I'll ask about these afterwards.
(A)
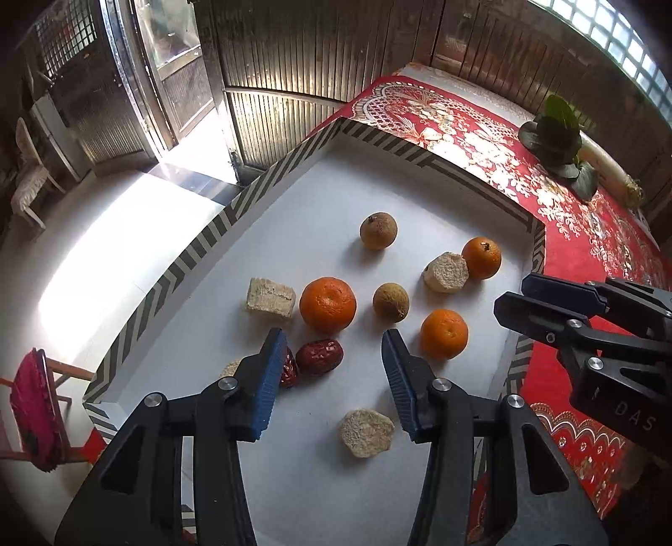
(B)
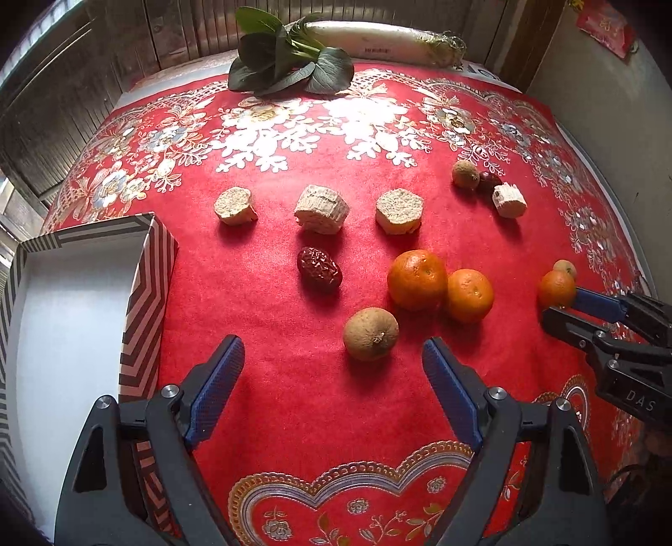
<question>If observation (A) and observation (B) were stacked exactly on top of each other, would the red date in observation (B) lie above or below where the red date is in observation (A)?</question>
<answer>above</answer>
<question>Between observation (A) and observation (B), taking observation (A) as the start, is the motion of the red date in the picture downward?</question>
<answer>no</answer>
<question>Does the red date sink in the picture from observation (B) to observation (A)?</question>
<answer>yes</answer>
